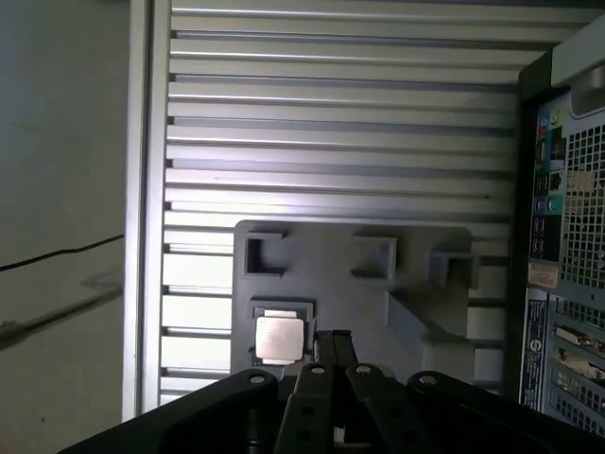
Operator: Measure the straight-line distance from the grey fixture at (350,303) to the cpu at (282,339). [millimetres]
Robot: 70 millimetres
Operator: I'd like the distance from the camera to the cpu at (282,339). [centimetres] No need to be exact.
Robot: 33 centimetres
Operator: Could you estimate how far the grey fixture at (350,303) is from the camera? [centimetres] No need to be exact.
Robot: 34 centimetres
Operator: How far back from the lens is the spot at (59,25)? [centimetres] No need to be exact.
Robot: 117 centimetres
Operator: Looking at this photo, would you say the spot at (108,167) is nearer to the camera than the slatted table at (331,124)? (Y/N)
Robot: N
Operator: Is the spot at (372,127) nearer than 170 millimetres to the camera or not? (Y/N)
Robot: N
